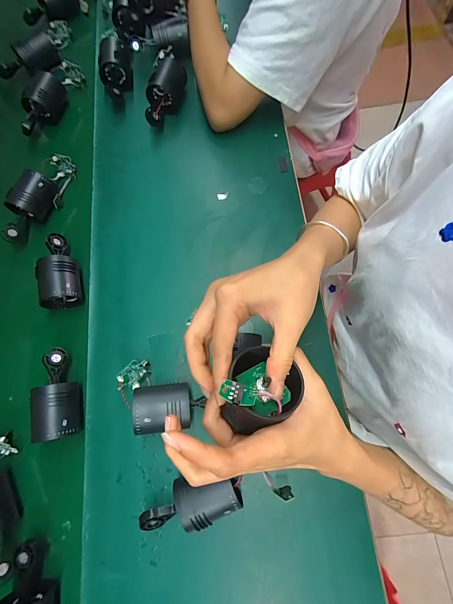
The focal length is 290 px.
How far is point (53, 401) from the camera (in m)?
0.356
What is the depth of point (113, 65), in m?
0.533
